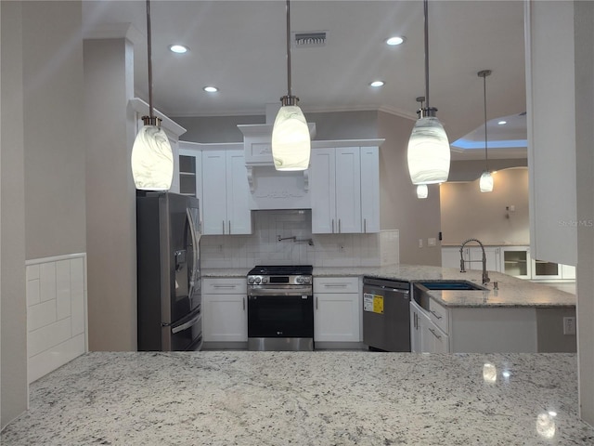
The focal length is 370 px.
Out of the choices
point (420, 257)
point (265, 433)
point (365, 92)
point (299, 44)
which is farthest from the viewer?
point (420, 257)

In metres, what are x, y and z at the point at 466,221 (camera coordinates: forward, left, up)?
(8.05, -3.71, 0.03)

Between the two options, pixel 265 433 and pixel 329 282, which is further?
pixel 329 282

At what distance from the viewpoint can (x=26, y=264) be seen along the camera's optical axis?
48.7 inches

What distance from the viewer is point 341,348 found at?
405 cm

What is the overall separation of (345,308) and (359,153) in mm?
1746

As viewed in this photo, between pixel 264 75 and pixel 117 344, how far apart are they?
262cm

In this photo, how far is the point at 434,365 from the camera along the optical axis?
133 cm

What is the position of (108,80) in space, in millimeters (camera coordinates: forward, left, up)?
(2707, 1391, 1049)

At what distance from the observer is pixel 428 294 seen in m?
2.90

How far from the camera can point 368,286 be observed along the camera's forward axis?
12.8 ft

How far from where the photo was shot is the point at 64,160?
4.69 feet

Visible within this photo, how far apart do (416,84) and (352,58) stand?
0.95m

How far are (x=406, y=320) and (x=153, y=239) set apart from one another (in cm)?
242

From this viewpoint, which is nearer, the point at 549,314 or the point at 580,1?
the point at 580,1

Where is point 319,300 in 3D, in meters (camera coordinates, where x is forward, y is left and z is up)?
(3.99, -0.25, -0.84)

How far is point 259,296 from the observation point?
3947 millimetres

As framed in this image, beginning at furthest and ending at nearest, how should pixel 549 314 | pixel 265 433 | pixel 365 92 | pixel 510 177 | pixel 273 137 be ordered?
pixel 510 177 > pixel 365 92 > pixel 549 314 > pixel 273 137 > pixel 265 433

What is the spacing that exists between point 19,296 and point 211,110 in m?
3.78

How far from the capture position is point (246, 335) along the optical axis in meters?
4.07

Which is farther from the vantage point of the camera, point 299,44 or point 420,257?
point 420,257

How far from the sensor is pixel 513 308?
7.79 feet

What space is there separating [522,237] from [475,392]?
8012mm
